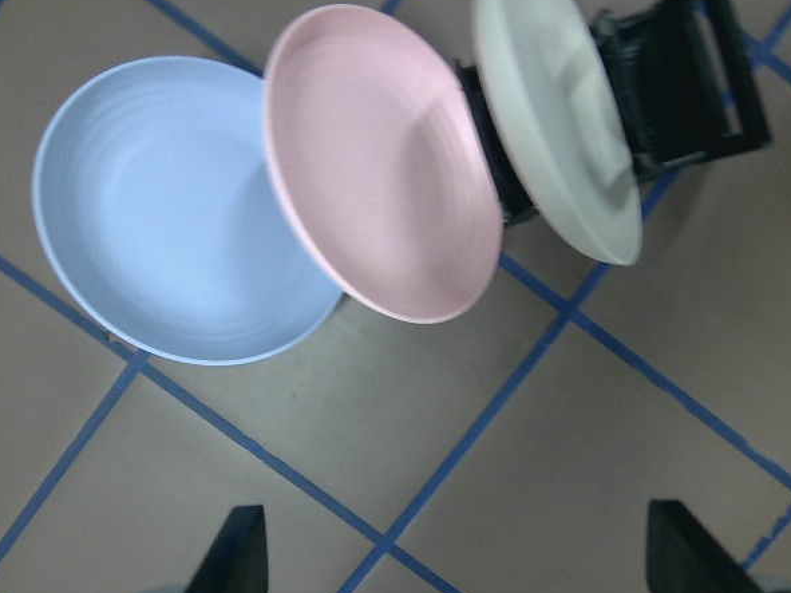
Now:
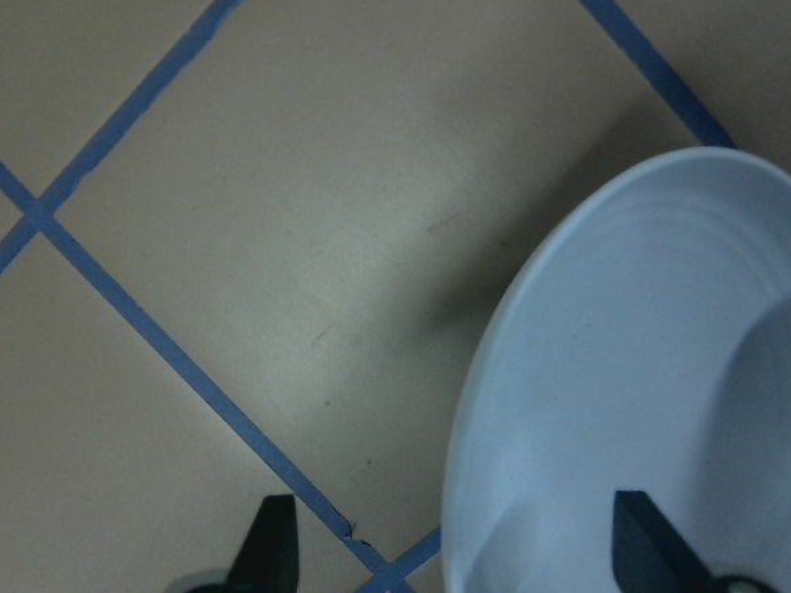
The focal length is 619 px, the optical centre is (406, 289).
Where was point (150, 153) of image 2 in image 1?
out of view
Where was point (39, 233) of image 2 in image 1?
out of view
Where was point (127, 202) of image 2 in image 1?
out of view
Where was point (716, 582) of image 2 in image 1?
on the gripper
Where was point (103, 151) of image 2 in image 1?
out of view
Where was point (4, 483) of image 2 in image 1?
out of view
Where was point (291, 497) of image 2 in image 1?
on the gripper
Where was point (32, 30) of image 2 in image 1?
out of view
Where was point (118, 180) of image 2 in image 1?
out of view
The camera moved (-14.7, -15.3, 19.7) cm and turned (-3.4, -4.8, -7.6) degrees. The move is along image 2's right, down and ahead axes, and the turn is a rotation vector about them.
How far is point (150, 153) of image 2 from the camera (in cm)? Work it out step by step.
Match in image 1: out of view, so can't triangulate
Depth by eye ≈ 26.2 cm
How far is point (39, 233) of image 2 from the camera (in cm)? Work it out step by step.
Match in image 1: out of view, so can't triangulate
Depth by eye ≈ 27.3 cm
